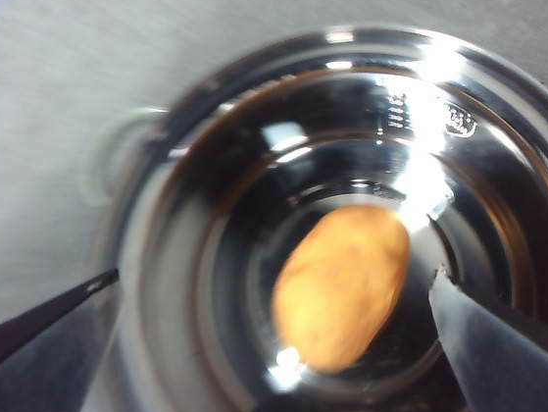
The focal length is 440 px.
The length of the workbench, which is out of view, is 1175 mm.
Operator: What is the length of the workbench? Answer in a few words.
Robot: 1175 mm
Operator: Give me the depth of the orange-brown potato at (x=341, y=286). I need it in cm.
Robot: 21.6
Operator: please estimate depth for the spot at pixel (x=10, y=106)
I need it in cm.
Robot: 45.6
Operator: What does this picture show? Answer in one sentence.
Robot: A rounded orange-brown object that looks like a potato sits inside a shiny metal bowl or pot, with dark gripper fingers at the edges of the view.
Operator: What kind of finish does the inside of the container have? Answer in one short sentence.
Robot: It has a smooth, mirror-like finish with bright reflections.
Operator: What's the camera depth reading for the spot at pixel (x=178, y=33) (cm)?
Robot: 43.5
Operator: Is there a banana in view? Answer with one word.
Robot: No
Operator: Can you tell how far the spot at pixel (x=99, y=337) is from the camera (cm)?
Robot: 11.5
